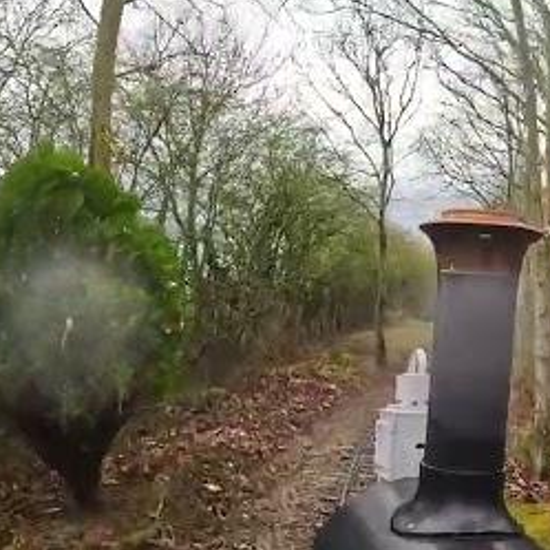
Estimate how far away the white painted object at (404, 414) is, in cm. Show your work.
Opposite edges: (413, 350), (404, 479)
True size ≈ 32.1 cm
Size in pixels = √((413 - 404)² + (479 - 350)²) = 129 px
Focal length ≈ 830 px
Depth = focal length · true size / size in pixels = 830 · 32.1 / 129 = 206.5 cm
